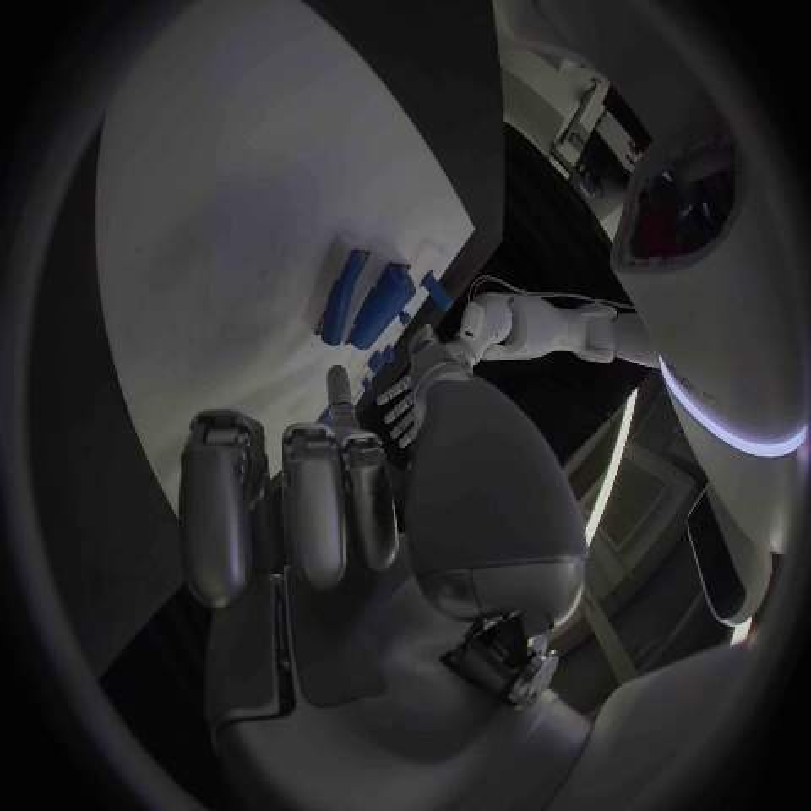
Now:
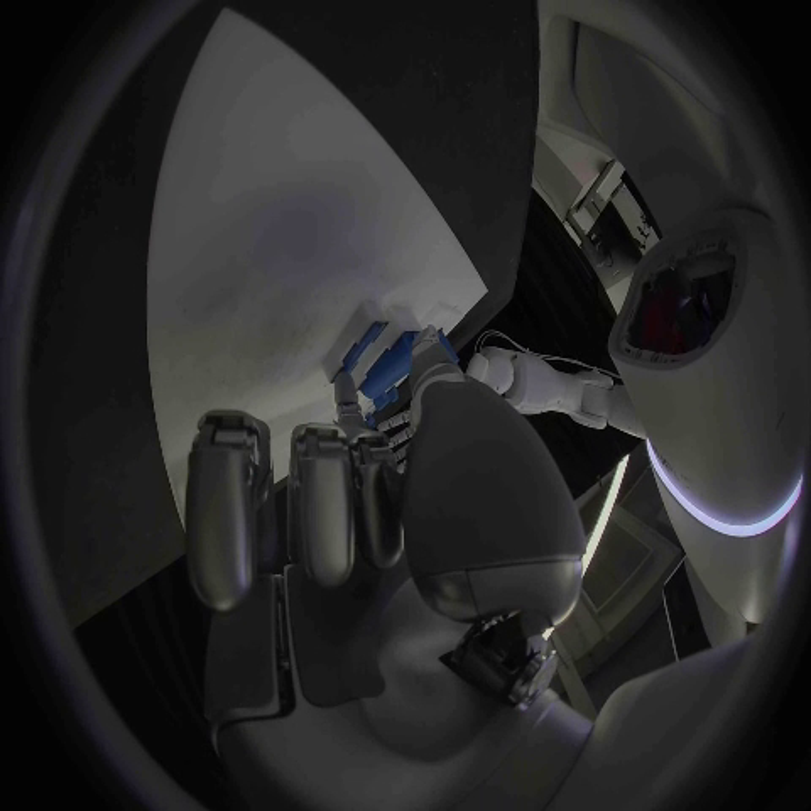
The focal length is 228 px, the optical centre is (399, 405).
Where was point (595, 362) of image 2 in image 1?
[596, 294]
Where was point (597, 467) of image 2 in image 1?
[606, 404]
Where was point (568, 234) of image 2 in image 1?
[555, 168]
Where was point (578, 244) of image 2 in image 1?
[566, 177]
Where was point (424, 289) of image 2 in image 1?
[405, 220]
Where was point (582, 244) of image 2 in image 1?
[570, 177]
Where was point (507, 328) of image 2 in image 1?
[501, 271]
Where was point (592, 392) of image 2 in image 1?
[595, 325]
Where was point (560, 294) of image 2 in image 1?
[552, 232]
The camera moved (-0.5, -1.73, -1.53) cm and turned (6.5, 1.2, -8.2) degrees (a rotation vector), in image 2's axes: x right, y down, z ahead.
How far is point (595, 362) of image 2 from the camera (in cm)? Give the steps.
Same point in image 1: (596, 294)
Lens distortion: too large to triangulate
Estimated depth ≈ 102.1 cm
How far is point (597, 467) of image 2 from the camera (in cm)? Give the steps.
Same point in image 1: (606, 404)
Lens distortion: too large to triangulate
Estimated depth ≈ 111.4 cm
